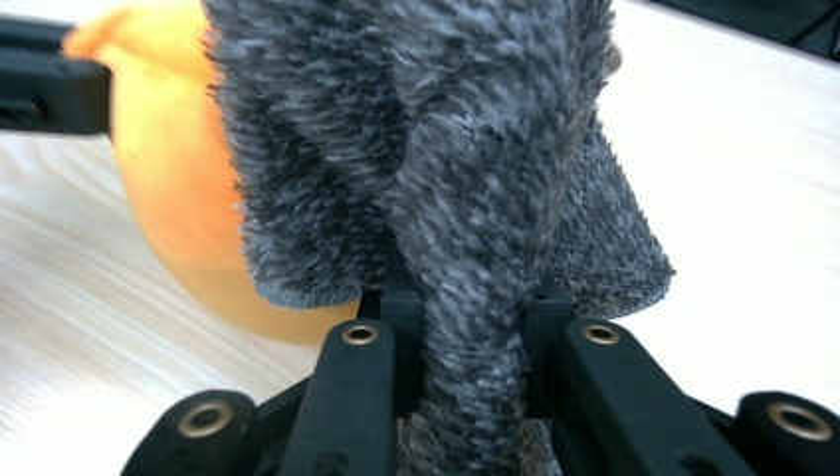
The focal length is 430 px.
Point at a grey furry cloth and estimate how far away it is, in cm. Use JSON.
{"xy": [415, 135], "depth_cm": 7.1}
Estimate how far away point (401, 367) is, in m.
0.08
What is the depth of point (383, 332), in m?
0.07
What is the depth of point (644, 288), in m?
0.12
